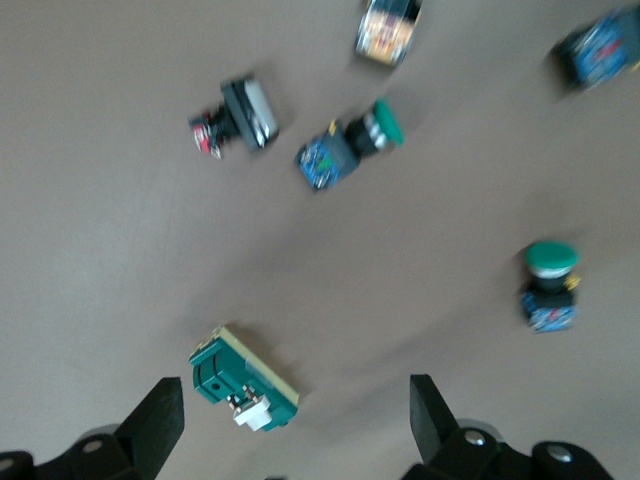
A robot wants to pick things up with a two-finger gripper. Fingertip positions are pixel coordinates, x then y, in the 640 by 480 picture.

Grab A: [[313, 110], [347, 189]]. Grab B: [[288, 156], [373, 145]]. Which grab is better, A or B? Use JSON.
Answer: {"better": "A", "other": "finger_hits_object"}

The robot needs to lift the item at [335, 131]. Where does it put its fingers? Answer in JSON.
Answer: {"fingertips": [[326, 108], [364, 173]]}

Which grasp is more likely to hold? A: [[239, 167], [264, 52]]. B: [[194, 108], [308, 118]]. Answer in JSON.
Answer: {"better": "A", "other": "slips"}

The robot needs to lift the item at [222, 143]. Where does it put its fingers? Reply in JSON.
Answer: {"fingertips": [[233, 68], [252, 153]]}

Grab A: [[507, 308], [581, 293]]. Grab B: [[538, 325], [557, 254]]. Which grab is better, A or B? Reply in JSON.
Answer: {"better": "A", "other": "finger_hits_object"}

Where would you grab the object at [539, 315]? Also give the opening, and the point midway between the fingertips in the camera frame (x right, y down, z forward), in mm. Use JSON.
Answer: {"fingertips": [[514, 283], [586, 281]], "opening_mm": 63, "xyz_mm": [204, 36, 344]}

